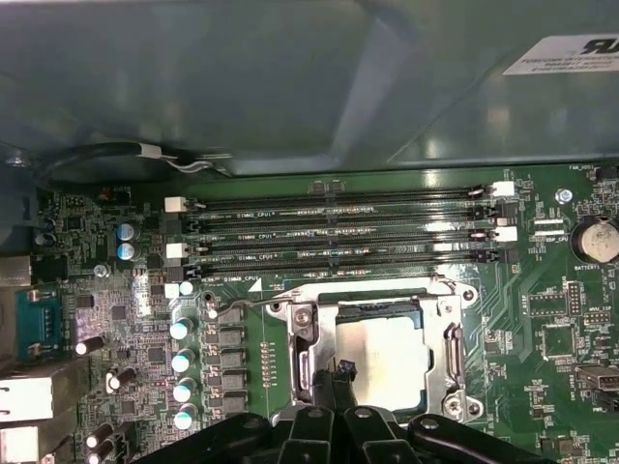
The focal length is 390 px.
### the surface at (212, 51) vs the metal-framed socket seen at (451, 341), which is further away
the metal-framed socket seen at (451, 341)

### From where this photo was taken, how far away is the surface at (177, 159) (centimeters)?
15.7 cm

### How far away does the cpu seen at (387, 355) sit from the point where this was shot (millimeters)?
179 mm

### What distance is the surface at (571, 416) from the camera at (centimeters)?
19.0 cm

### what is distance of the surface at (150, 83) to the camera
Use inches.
3.6 in

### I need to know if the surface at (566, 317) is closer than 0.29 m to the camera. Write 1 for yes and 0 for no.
1

